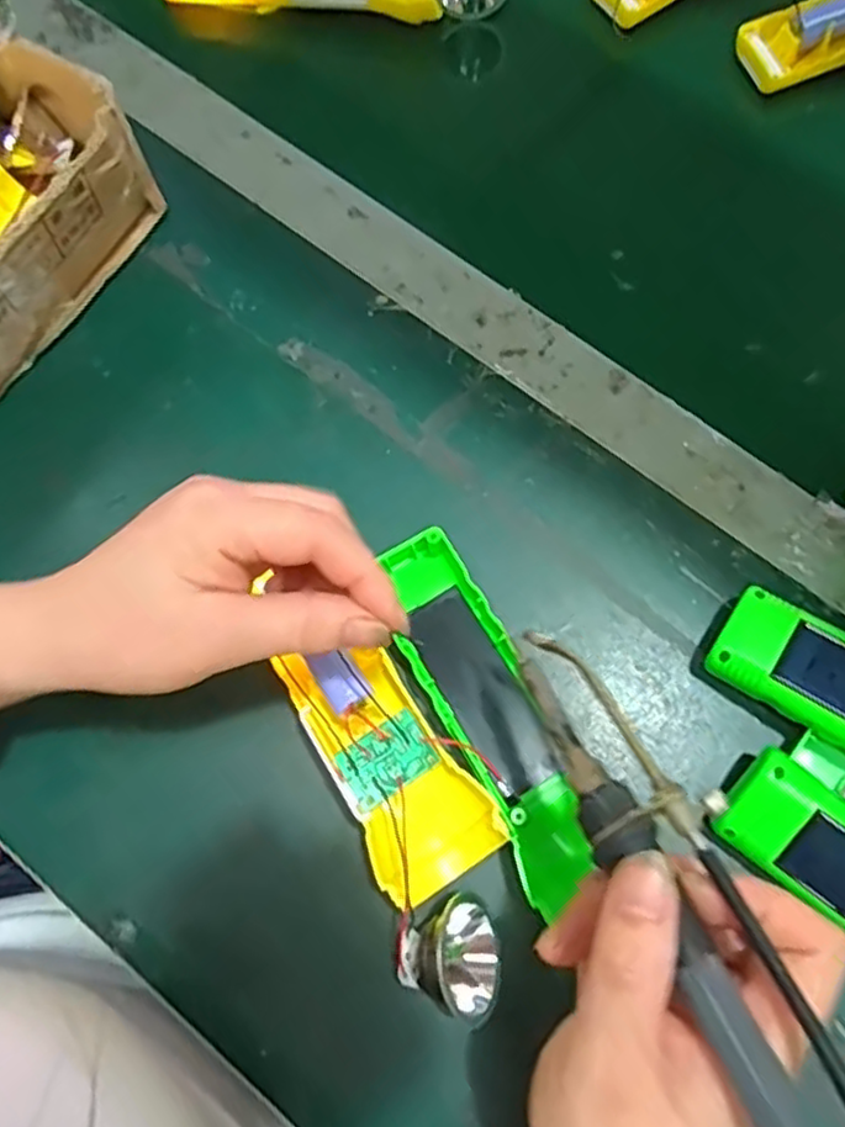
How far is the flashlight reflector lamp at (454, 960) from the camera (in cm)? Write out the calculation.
Endpoints: (469, 895), (470, 1027)
True span ~ 5.0 cm
Span in pixels = sqrt((470 - 469)**2 + (1027 - 895)**2) = 132 px
Focal length ~ 790 px
Distance = focal length * true span / span in pixels = 790 * 5.0 / 132 = 29.9 cm
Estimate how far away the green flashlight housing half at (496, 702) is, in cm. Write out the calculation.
Endpoints: (399, 543), (578, 884)
True span ~ 16.1 cm
Span in pixels = sqrt((578 - 399)**2 + (884 - 543)**2) = 385 px
Distance = focal length * true span / span in pixels = 790 * 16.1 / 385 = 33.0 cm
